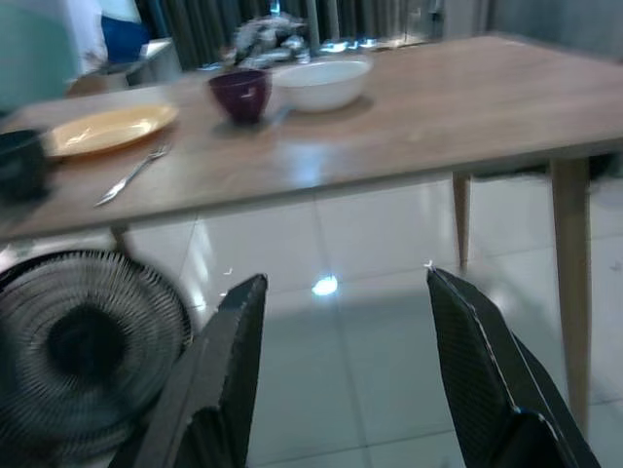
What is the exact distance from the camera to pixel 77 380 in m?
0.65

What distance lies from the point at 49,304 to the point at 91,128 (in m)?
0.28

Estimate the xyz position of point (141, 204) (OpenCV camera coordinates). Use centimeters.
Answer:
(-17.5, -2.9, 41.1)

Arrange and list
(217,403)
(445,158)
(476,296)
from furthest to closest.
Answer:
(445,158) > (476,296) > (217,403)

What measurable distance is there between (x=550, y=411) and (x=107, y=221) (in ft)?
1.33

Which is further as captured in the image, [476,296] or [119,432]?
[119,432]

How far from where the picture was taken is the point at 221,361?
73 mm

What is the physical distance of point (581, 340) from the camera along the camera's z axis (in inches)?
25.11

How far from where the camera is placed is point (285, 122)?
0.57 m

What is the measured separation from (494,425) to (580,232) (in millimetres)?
601

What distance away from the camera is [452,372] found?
0.09 meters

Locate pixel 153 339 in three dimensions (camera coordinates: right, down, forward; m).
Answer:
(-0.270, 0.179, 0.680)

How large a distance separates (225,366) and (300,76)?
62.9cm

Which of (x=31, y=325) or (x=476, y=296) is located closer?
(x=476, y=296)

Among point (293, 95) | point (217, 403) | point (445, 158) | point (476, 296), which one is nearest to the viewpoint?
point (217, 403)

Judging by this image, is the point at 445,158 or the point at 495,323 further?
the point at 445,158

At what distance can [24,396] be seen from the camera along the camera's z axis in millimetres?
618

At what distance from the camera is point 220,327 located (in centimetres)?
8.2

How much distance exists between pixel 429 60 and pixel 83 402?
852 millimetres

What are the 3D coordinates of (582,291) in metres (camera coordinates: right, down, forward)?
(0.397, 0.087, 0.604)

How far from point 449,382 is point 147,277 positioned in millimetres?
662

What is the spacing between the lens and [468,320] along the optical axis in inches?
3.22

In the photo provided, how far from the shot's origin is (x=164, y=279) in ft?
2.29
